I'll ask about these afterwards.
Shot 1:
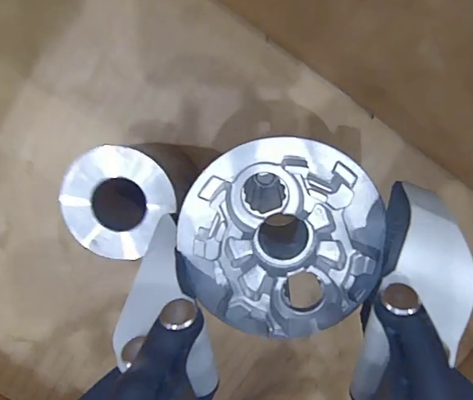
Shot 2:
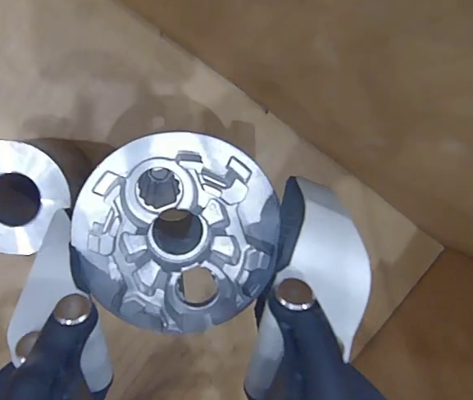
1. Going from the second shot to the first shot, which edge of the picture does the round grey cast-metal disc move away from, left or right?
left
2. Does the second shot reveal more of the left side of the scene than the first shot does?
no
